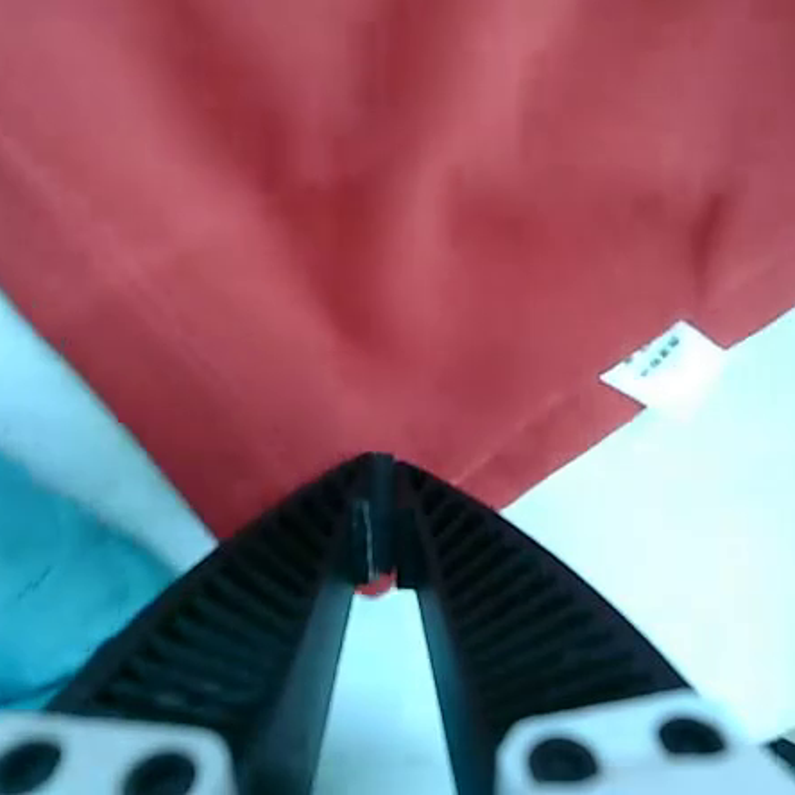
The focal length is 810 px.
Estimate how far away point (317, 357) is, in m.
0.13
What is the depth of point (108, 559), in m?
0.14
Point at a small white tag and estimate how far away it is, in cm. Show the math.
Location: (665, 366)
Edge pixels: (641, 402), (691, 326)
Span in pixels = sqrt((691 - 641)^2 + (402 - 326)^2) = 91 px
Physical span ≈ 1.5 cm
Distance = focal length * physical span / span in pixels = 810 * 1.5 / 91 = 13.4 cm
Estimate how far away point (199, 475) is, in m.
0.14
